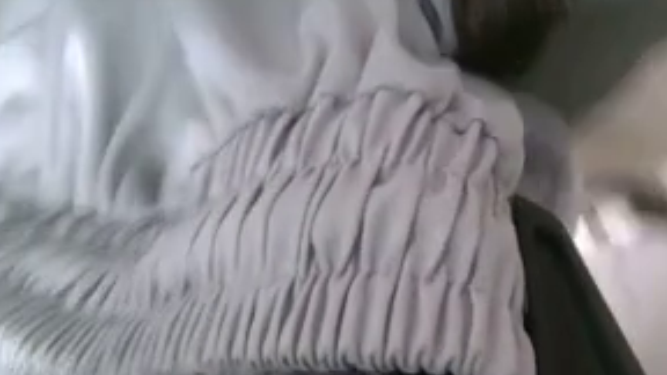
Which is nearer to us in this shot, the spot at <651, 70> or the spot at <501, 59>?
the spot at <651, 70>
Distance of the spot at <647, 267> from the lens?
approx. 861 mm
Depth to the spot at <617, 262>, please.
approx. 836 mm
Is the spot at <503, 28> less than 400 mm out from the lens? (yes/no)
no
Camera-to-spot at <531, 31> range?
approx. 623 mm
